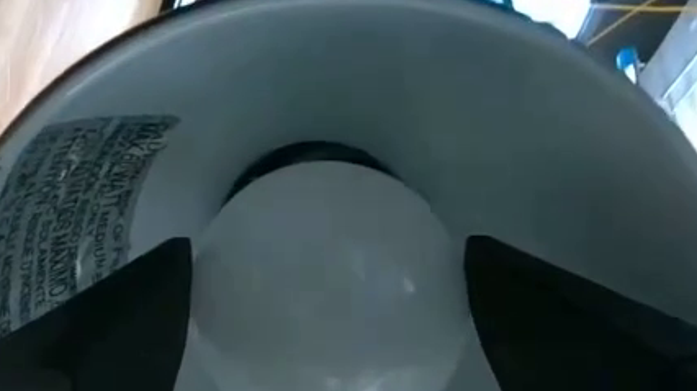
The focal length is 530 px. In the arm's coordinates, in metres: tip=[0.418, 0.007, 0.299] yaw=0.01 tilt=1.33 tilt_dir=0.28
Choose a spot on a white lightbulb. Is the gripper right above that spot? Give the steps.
White lightbulb: pixel (332, 280)
Going straight down, the gripper lands at: (334, 262)
Error right in the picture ≈ -0.004 m
Error up in the picture ≈ -0.003 m
Picture right, in the arm's axes = (cos(yaw), sin(yaw)) = (cos(0.01), sin(0.01)) = (1.000, 0.010)
Picture up, in the arm's axes = (-sin(yaw), cos(yaw)) = (-0.010, 1.000)
Move = error right × picture right + error up × picture up = -0.004 × (1.000, 0.010) + (-0.003) × (-0.010, 1.000) = (-0.004, -0.003) m
New position = tip + move = (0.418, 0.007) + (-0.004, -0.003) = (0.414, 0.004) m
Distance to move = √((-0.004)² + (-0.003)²) = 0.005 m
Lined up (within 0.02 m)? 0.005 < 0.02, so yes
